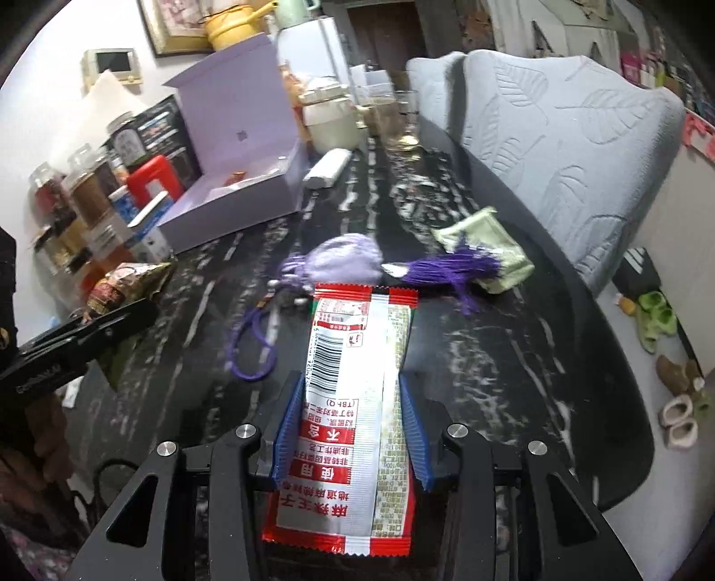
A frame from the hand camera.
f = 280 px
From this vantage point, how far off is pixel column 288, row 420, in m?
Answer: 0.086 m
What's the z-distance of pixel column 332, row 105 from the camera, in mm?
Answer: 393 mm
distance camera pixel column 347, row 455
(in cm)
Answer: 9.8 cm
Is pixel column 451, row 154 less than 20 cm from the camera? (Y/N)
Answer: N
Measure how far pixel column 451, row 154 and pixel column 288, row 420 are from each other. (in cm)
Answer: 45.6 cm
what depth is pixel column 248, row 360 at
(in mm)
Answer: 200 mm
